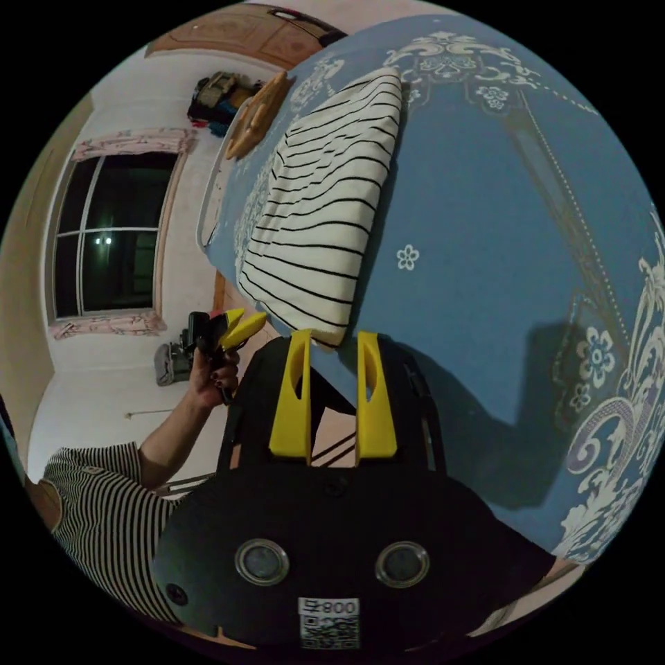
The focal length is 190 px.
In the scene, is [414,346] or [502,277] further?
[414,346]

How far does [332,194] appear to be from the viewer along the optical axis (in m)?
0.242

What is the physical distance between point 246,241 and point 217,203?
3980 mm

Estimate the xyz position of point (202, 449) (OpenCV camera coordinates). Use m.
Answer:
(-2.009, 1.668, 2.281)

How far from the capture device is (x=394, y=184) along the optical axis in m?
0.216

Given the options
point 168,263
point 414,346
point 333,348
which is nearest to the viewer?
point 414,346

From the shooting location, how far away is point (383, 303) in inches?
9.81

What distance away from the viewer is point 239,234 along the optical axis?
70.8cm

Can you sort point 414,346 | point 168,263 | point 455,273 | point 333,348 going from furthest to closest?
point 168,263
point 333,348
point 414,346
point 455,273

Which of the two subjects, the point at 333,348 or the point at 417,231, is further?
the point at 333,348

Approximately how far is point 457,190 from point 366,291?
0.594 ft

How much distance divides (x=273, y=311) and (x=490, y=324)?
353 mm

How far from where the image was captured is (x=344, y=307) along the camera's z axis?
26.4 centimetres

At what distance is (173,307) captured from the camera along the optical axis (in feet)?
11.027

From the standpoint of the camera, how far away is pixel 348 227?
0.231 metres

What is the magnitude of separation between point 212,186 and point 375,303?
1.498 m

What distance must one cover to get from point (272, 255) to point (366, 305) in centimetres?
23.6

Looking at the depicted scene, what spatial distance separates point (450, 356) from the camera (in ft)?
0.625

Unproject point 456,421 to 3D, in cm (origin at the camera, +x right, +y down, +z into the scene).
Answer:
(13.9, 9.2, 18.3)

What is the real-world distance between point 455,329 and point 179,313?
4.887 m

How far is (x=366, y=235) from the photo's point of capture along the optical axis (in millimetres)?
237

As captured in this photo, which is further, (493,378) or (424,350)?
(424,350)

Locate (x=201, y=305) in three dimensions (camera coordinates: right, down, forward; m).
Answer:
(-3.008, -0.795, 3.763)
